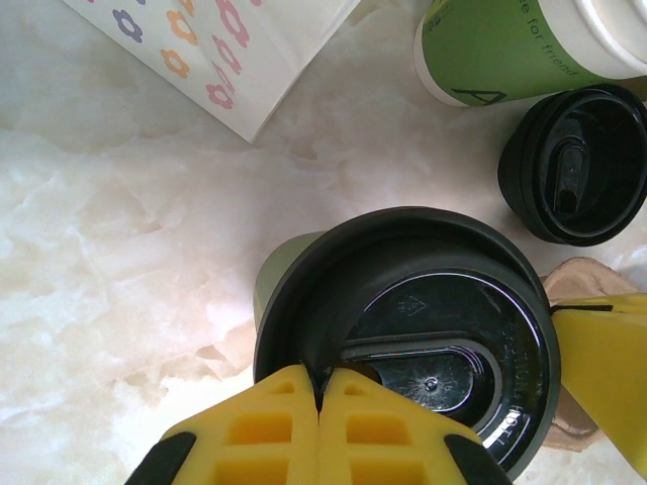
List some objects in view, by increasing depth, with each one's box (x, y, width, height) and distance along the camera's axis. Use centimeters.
1. white floral paper bag: [64, 0, 295, 141], 12.8 cm
2. green paper cup: [413, 0, 234, 106], 17.9 cm
3. small black lid: [499, 85, 148, 162], 23.6 cm

